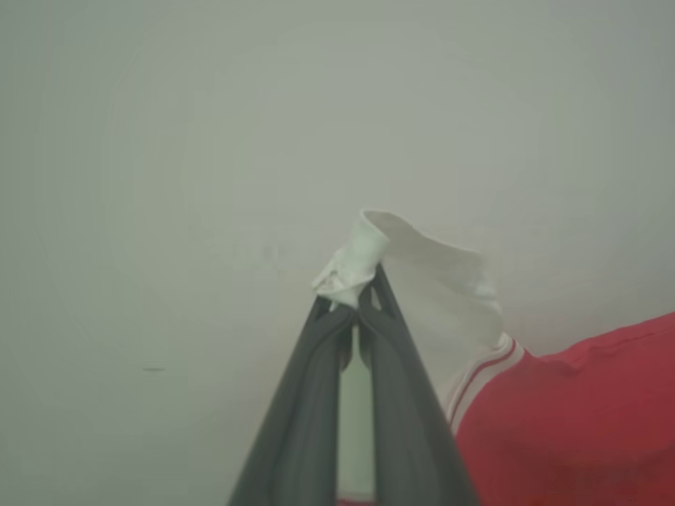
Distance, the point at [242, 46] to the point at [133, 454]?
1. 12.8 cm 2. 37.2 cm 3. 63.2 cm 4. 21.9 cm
2

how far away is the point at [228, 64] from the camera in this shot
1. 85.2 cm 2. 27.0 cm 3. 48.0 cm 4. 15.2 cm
2

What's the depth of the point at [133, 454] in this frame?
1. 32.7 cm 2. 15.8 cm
1

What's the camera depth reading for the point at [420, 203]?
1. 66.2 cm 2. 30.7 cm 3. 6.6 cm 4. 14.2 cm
2

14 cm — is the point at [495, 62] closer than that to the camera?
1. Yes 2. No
2

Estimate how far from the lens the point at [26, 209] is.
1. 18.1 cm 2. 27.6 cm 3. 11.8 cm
2

